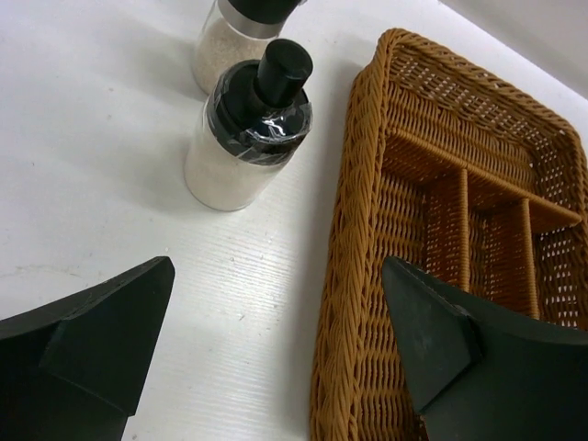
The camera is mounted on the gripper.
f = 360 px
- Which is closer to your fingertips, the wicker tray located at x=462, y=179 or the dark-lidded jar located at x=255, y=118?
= dark-lidded jar
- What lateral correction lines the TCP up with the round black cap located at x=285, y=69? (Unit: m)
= right: 0.004
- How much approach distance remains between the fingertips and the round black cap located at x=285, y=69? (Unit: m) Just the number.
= 0.083
